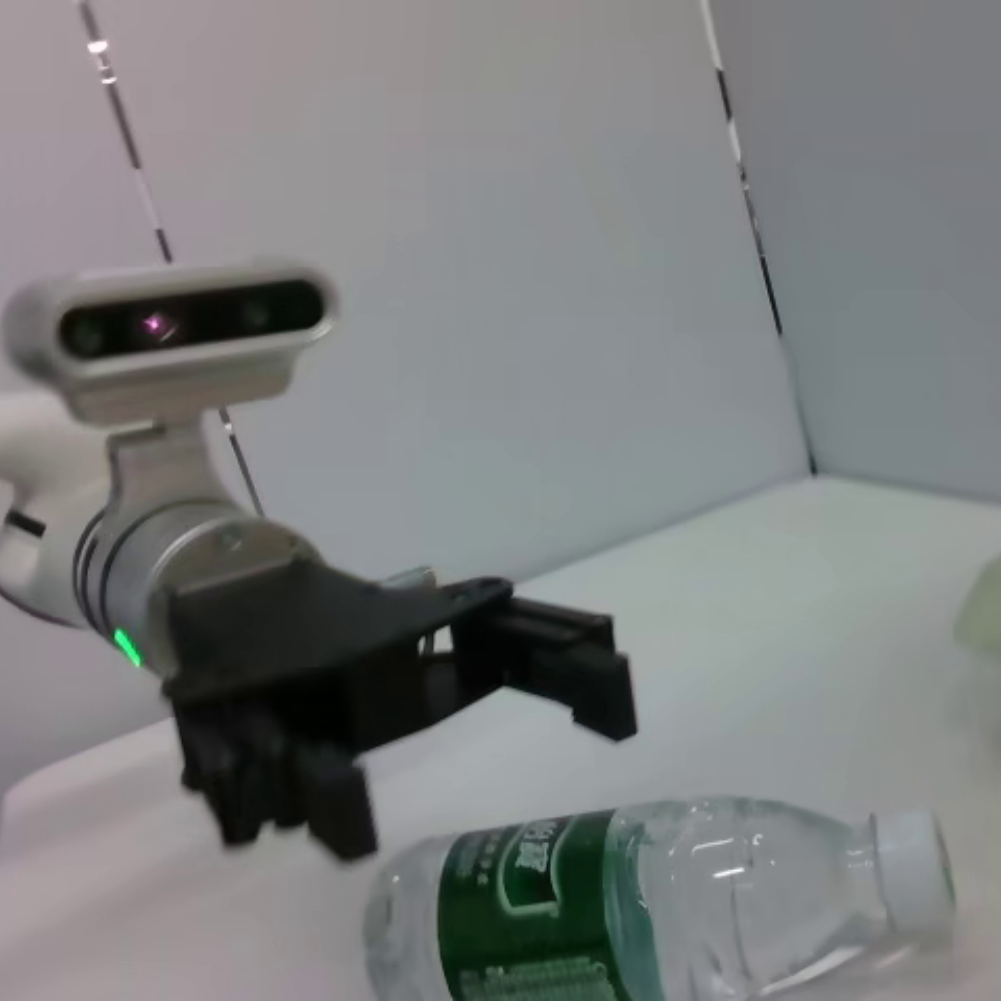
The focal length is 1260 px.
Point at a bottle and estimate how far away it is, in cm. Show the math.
Pixel: (724, 897)
Edge pixels: (372, 898), (954, 898)
Size in pixels = 954 − 372 = 582 px
Actual size ≈ 17.7 cm
Depth = focal length × actual size / size in pixels = 1260 × 17.7 / 582 = 38.3 cm
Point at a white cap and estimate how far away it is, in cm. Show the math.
Pixel: (910, 843)
Edge pixels: (881, 880), (949, 870)
Size in pixels = √((949 − 881)² + (880 − 870)²) = 69 px
Actual size ≈ 1.9 cm
Depth = focal length × actual size / size in pixels = 1260 × 1.9 / 69 = 34.7 cm
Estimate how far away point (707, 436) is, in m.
0.950
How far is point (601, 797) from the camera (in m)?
0.540
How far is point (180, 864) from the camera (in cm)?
59.0
